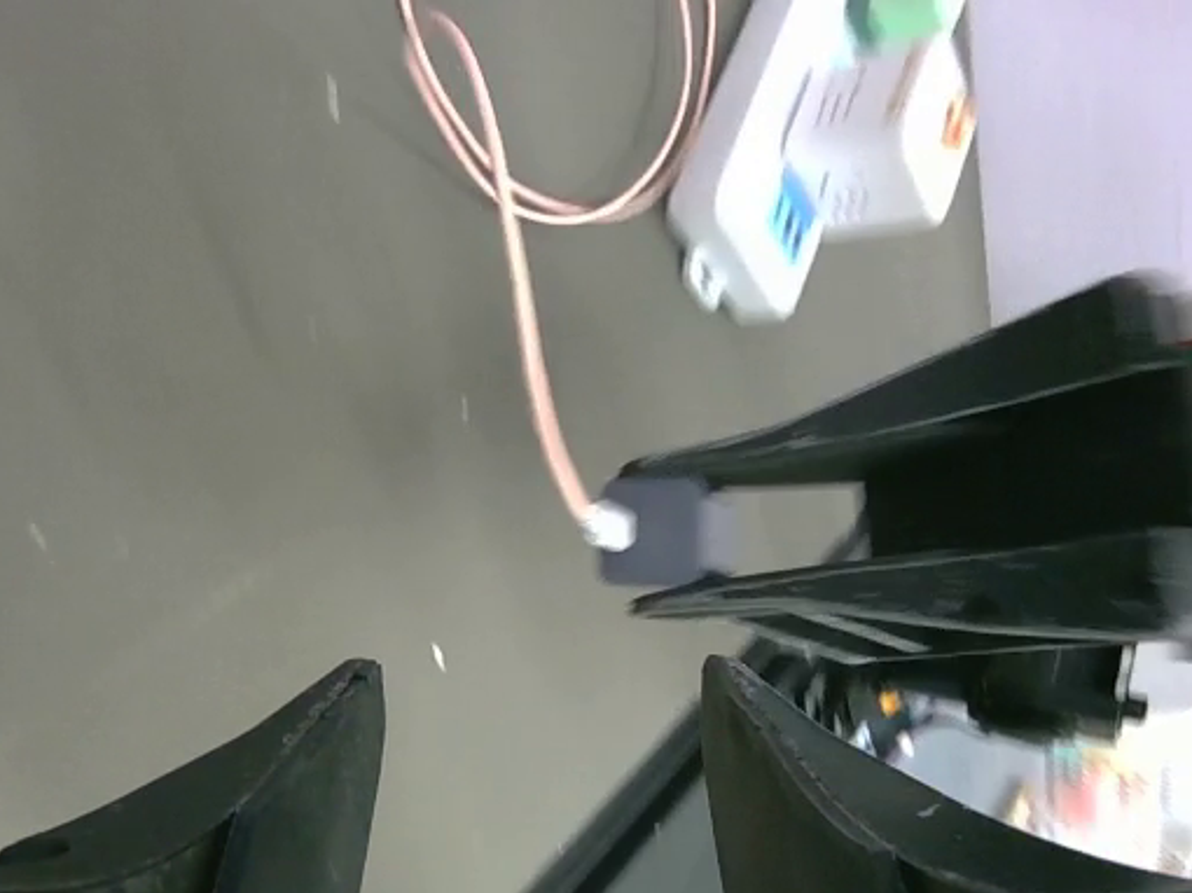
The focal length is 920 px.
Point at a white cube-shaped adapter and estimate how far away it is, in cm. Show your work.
Pixel: (882, 129)
Endpoints: (801, 170), (974, 120)
Size in pixels = sqrt((974 - 801)^2 + (170 - 120)^2) = 180 px
Real size ≈ 7.8 cm
Distance from the camera = focal length * real size / size in pixels = 920 * 7.8 / 180 = 39.9 cm
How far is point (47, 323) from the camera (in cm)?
22.5
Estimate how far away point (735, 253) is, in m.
0.396
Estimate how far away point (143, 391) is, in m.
0.244
